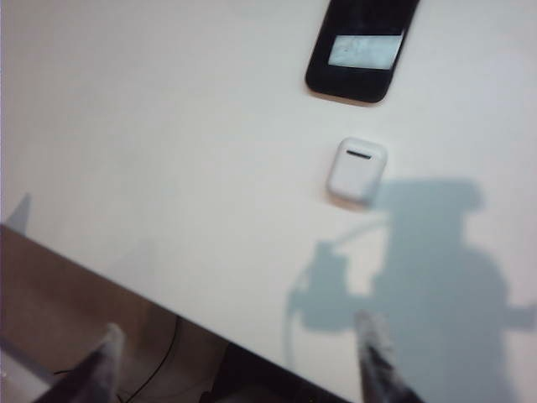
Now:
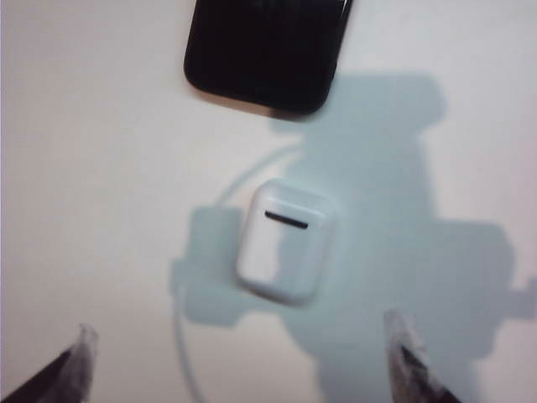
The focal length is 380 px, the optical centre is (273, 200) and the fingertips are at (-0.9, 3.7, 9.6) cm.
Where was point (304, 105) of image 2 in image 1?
[372, 99]
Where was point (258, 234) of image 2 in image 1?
[342, 162]
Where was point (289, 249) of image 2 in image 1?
[359, 170]
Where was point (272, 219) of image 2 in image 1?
[350, 154]
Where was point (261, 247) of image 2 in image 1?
[343, 169]
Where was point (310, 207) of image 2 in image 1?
[373, 149]
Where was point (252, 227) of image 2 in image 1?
[339, 159]
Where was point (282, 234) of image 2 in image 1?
[356, 161]
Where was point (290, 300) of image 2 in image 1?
[358, 201]
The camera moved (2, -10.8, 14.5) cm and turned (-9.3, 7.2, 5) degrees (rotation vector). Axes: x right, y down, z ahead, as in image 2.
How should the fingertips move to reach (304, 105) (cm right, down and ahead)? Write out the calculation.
Match in image 1: (372, 99)
Lens distortion: small
Without the rotation = (372, 99) rotated by (9.3, -7.2, -5) degrees = (315, 26)
Disparity in y = 26 - 105 = -79 px
Pixels from centre = 26 - 200 = -174 px
Depth = (focal length * move down - pixels from centre * move ahead) / disparity = (380 * (-10.8) - (-174) * 14.5) / (-79) = (-4104 - (-2523)) / (-79) = -1581 / (-79) = 20.0 cm
Right of the camera = (x - centre x) * depth / focal length = (304 - 273) * 20.0 / 380 = 1.6 cm
Down from the camera = (y - centre y) * depth / focal length = (105 - 200) * 20.0 / 380 = -5.0 cm
From the fingertips = (right, down, depth) - fingertips = (1.6, -5.0, 20.0) - (-0.9, 3.7, 9.6) = (2.5, -8.7, 10.4) cm
Between the fingers? no
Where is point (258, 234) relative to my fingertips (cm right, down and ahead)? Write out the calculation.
Match in image 1: (342, 162)
Lens distortion: small
Without the rotation = (342, 162) rotated by (9.3, -7.2, -5) degrees = (289, 95)
Disparity in y = 95 - 234 = -139 px
Pixels from centre = 95 - 200 = -105 px
Depth = (focal length * move down - pixels from centre * move ahead) / disparity = (380 * (-10.8) - (-105) * 14.5) / (-139) = (-4104 - (-1522.5)) / (-139) = -2581.5 / (-139) = 18.6 cm
Right of the camera = (x - centre x) * depth / focal length = (258 - 273) * 18.6 / 380 = -0.7 cm
Down from the camera = (y - centre y) * depth / focal length = (234 - 200) * 18.6 / 380 = 1.7 cm
From the fingertips = (right, down, depth) - fingertips = (-0.7, 1.7, 18.6) - (-0.9, 3.7, 9.6) = (0.2, -2.0, 9.0) cm
Between the fingers? no
